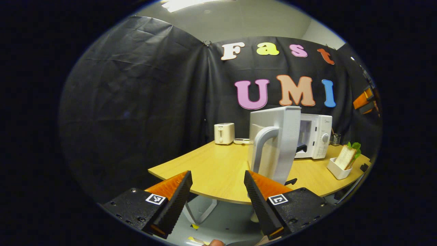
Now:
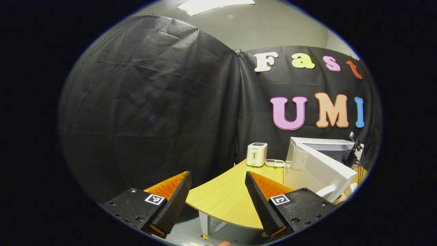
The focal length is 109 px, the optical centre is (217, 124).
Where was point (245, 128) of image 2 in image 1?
[213, 110]
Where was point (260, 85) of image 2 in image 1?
[226, 71]
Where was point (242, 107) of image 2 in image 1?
[208, 92]
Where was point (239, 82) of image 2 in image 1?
[206, 70]
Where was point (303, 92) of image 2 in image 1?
[266, 75]
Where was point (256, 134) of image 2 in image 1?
[223, 115]
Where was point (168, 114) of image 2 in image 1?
[140, 98]
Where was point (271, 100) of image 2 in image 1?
[236, 84]
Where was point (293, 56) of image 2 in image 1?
[258, 45]
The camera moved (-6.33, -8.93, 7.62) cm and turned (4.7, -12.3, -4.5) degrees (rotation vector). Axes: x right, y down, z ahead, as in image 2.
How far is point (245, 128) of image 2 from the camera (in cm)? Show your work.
In image 1: (213, 110)
Lens distortion: small
With the camera's turn undone = (213, 110) rotated by (-4.7, 12.3, 4.5) degrees = (237, 120)
Shift in x = 237 - 245 = -8 px, too small to triangulate
Depth: about 95.0 cm
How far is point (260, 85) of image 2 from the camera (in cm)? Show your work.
In image 1: (226, 71)
Lens distortion: too large to triangulate
Depth: about 89.5 cm
